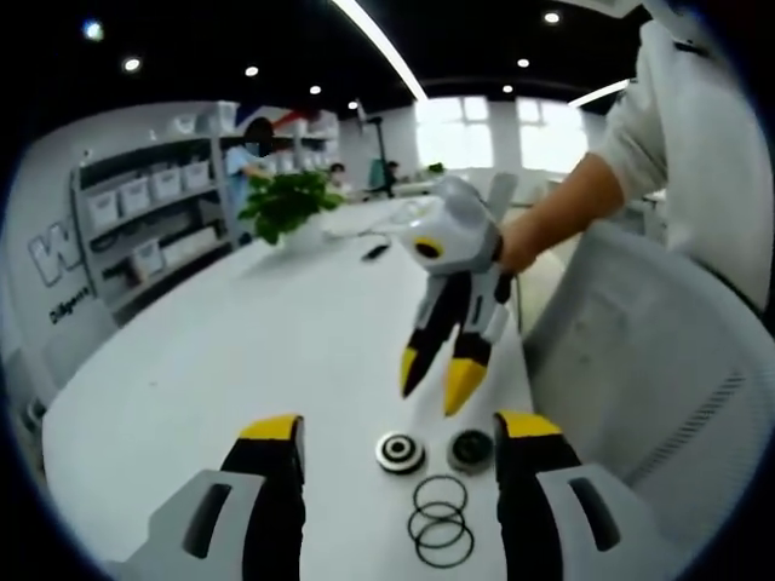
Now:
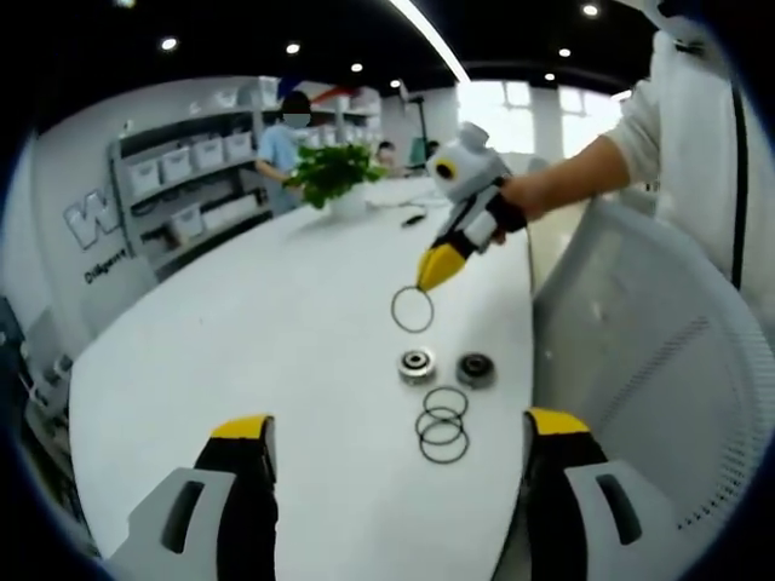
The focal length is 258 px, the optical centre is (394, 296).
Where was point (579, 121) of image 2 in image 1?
[537, 131]
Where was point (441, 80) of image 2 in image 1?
[399, 99]
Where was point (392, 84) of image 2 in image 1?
[350, 105]
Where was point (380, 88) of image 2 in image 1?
[338, 111]
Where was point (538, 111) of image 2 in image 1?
[496, 125]
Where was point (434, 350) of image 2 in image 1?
[419, 431]
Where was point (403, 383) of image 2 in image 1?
[386, 474]
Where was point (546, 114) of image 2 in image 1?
[504, 126]
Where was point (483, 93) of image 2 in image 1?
[441, 110]
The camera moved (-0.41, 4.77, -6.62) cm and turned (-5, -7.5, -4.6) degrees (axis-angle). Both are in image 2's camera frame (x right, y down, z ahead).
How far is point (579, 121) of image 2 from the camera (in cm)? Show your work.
In image 1: (537, 131)
Lens distortion: too large to triangulate
Depth: about 306.9 cm
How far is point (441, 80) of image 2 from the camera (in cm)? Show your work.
In image 1: (399, 99)
Lens distortion: too large to triangulate
Depth: about 381.2 cm
